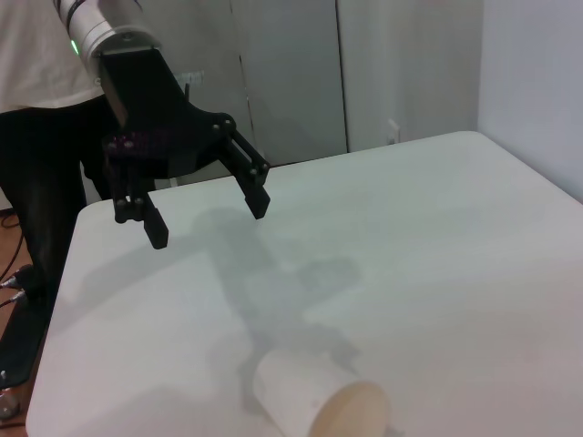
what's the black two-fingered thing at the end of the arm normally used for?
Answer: gripping and picking things up
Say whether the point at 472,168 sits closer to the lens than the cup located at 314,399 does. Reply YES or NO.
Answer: NO
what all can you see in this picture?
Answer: a black robot gripper, a white table, a pale hollow cylinder that looks like a cup or roll, part of a person in dark pants, and some grey panels behind.
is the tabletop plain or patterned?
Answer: plain white
